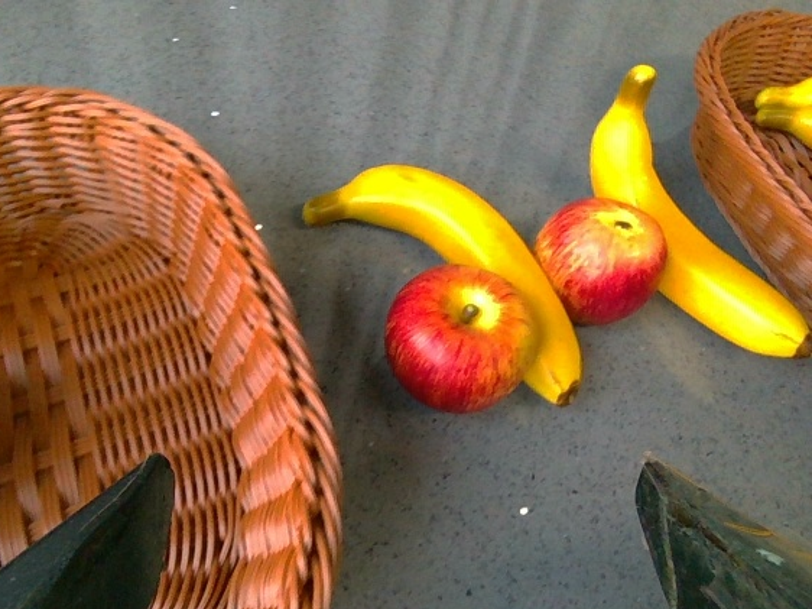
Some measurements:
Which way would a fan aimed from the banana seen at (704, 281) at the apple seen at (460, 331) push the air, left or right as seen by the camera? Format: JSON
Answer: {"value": "left"}
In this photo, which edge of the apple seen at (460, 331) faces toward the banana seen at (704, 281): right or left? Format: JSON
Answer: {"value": "right"}
